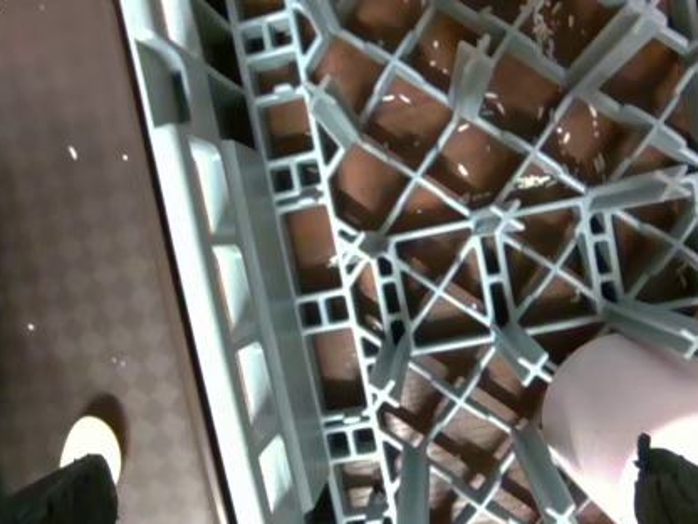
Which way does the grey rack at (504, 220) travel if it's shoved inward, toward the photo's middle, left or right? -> left
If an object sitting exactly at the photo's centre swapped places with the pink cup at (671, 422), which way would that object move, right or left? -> right
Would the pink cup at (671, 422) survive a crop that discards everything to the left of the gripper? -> yes
